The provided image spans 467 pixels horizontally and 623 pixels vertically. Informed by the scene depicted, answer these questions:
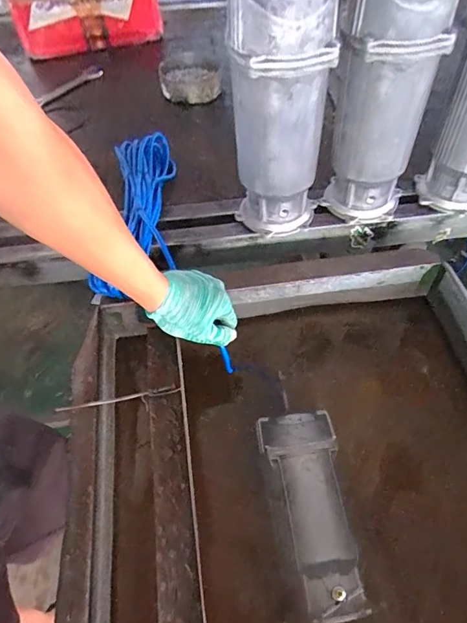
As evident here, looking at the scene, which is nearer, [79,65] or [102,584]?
[102,584]

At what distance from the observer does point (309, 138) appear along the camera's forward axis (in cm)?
59.2

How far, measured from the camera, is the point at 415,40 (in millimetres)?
530

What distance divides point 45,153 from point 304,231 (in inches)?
17.53

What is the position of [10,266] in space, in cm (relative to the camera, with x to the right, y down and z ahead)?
(-36.8, -5.7, 70.6)

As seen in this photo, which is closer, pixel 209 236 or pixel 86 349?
pixel 86 349

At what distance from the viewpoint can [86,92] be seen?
1.18 meters

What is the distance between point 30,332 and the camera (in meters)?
1.66

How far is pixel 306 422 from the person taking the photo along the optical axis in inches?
22.06

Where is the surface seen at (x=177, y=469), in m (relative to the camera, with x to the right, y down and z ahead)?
(-0.068, 0.195, 0.440)

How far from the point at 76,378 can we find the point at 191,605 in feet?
1.09

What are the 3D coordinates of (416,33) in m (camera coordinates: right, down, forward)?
(0.221, -0.311, 0.537)

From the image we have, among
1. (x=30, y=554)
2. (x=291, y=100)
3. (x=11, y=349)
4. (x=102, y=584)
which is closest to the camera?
(x=102, y=584)

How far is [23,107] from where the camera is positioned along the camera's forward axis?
324mm

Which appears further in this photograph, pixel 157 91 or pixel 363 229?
pixel 157 91

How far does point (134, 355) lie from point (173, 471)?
0.30m

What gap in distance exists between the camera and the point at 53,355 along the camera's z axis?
64.46 inches

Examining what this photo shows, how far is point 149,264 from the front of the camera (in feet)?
1.57

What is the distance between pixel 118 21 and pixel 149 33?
0.08m

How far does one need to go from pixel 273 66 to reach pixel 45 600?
1.33 m

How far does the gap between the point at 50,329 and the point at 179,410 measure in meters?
1.38

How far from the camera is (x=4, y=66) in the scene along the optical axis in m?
0.32

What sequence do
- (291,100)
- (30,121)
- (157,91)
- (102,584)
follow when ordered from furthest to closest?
(157,91)
(291,100)
(102,584)
(30,121)
